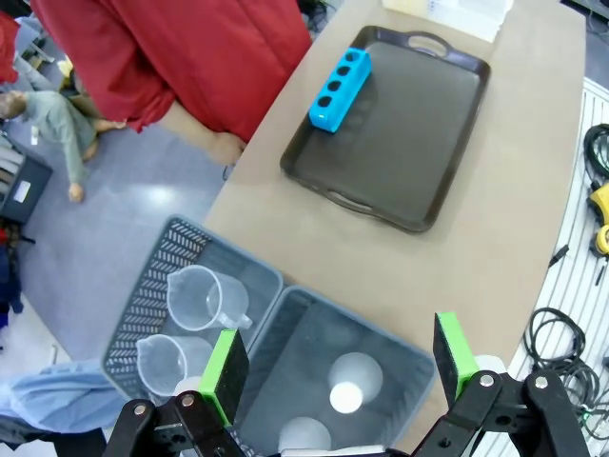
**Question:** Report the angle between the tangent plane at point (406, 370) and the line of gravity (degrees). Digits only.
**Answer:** 88

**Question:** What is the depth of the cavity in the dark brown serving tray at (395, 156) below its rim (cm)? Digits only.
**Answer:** 2.5

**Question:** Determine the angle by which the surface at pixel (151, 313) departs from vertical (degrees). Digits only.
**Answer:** 2

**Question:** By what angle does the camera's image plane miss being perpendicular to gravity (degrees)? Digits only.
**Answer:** 20

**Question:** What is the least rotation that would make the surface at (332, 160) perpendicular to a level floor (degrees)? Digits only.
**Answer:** 90

